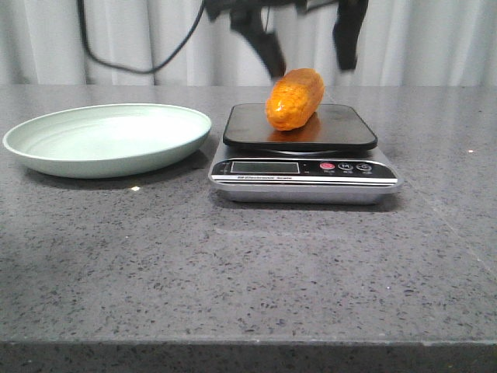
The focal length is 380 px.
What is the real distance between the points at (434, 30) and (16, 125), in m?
0.890
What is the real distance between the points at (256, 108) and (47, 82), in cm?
42.1
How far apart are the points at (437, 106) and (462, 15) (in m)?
0.179
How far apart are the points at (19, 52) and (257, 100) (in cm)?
51.2
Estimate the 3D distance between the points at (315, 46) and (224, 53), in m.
0.193
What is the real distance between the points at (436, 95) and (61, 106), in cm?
78.3
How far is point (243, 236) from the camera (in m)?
0.293
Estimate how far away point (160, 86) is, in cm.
80.0
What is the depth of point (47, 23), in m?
0.722
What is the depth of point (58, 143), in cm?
42.4
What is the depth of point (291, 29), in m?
0.801
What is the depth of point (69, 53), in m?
0.743
